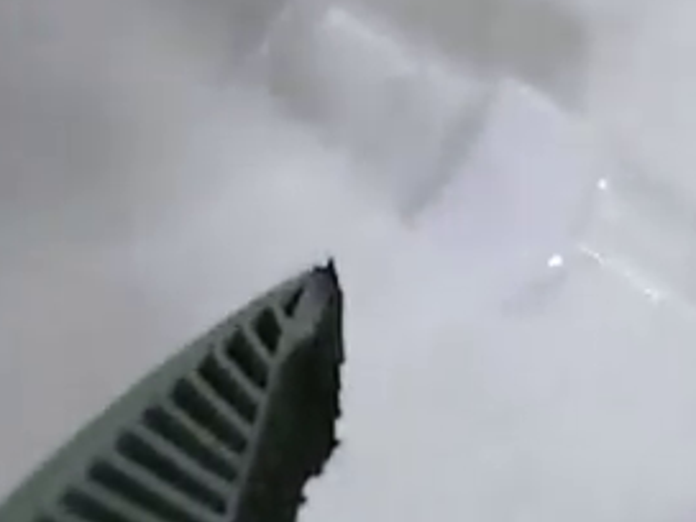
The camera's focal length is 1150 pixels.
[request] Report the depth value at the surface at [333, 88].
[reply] 5.9 in.
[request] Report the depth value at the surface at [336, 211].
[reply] 6.1 in.
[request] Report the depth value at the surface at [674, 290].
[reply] 6.3 in.
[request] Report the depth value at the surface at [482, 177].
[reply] 6.1 in.
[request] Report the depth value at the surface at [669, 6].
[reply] 5.8 in.
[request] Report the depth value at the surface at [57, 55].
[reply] 5.8 in.
